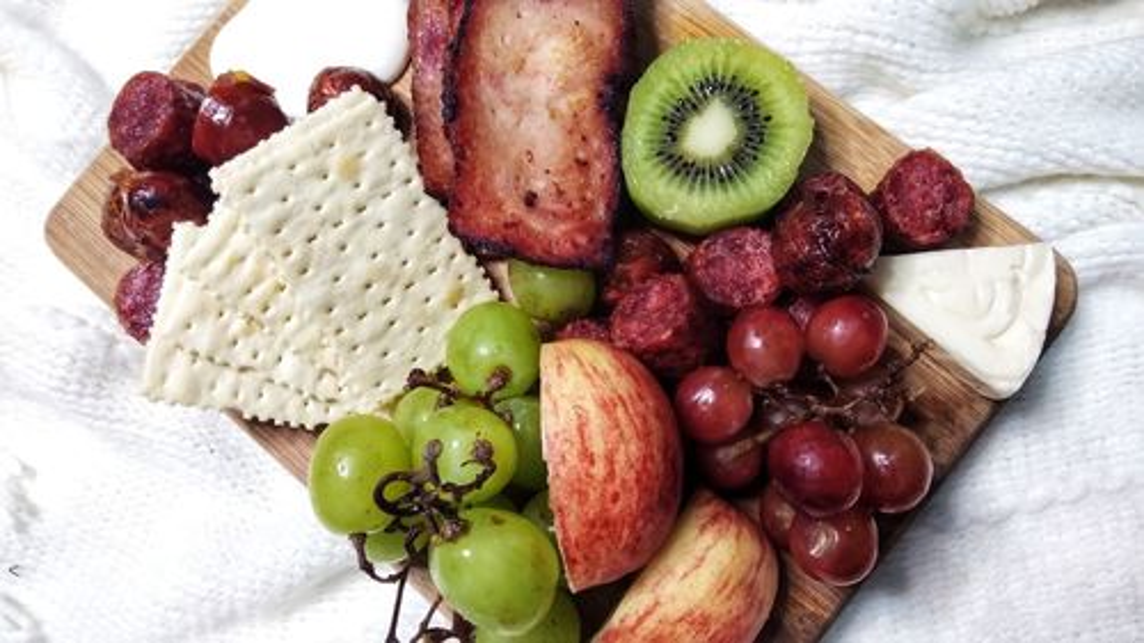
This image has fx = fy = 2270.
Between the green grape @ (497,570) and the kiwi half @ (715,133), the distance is 5 inches.
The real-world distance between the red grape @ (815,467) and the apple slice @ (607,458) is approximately 2 inches.
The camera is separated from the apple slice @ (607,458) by 20 inches.
